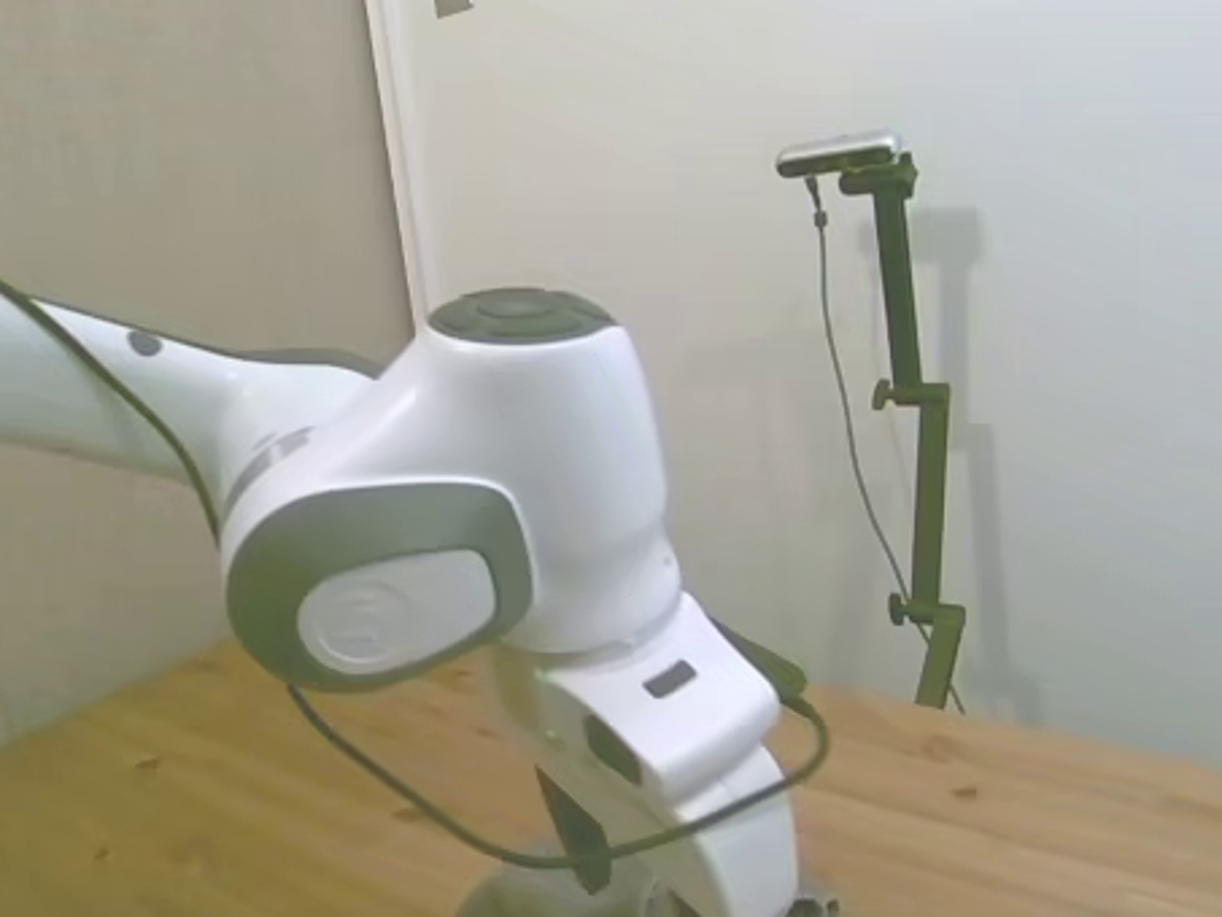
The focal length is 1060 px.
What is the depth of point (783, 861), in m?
0.419
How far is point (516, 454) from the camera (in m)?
0.378
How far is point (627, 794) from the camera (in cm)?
46.2
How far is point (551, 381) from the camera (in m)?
0.371
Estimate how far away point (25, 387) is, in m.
0.424
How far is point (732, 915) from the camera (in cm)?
41.9
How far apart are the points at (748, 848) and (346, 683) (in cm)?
16.7
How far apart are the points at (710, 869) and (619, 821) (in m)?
0.076
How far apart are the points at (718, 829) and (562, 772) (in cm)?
12.8
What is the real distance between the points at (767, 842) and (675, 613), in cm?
9.4
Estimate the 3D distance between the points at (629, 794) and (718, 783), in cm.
6.2
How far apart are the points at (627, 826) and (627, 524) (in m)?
0.161
